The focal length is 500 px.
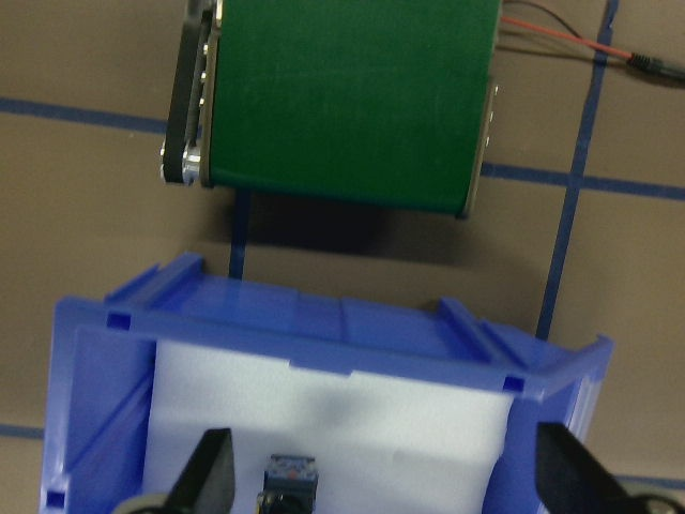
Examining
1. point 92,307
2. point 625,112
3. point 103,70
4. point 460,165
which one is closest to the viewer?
point 92,307

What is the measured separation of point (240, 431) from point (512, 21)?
1.136 feet

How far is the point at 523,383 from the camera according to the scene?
241 mm

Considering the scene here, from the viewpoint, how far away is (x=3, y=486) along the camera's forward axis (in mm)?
386

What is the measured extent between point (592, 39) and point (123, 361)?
1.233ft

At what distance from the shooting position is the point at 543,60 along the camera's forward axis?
347 millimetres

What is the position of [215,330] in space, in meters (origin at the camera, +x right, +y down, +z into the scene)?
(-0.060, 0.034, 0.230)

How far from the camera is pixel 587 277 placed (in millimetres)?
378

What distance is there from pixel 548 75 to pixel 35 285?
39.5 cm

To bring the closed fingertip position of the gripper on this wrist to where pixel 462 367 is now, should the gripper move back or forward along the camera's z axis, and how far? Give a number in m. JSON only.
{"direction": "forward", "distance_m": 0.078}

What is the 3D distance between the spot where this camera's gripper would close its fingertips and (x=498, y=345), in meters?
0.141

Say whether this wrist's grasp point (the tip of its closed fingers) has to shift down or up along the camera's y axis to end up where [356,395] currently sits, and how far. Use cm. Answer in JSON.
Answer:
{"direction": "down", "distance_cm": 4.3}

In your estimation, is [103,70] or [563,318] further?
[563,318]

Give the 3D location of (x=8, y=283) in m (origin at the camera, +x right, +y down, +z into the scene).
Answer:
(-0.243, 0.019, 0.358)

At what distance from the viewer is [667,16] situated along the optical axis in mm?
345

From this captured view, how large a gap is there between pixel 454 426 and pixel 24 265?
334 millimetres

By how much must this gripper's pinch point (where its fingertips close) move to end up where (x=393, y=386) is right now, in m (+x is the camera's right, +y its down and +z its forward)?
(0.024, 0.036, 0.202)

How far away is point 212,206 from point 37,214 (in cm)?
12.3

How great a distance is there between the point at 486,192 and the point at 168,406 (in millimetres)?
275

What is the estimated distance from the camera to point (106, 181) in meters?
0.348

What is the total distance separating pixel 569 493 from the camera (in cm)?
12.3

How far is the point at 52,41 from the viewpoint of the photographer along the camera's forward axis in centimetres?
32.9

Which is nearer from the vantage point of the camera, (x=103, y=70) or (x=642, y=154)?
(x=103, y=70)

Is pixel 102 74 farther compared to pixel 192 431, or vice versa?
pixel 192 431

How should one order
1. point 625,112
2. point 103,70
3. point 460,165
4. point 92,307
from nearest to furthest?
point 92,307 → point 460,165 → point 103,70 → point 625,112

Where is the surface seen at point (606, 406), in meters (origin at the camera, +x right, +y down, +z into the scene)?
(0.210, 0.120, 0.400)

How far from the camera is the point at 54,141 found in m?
0.341
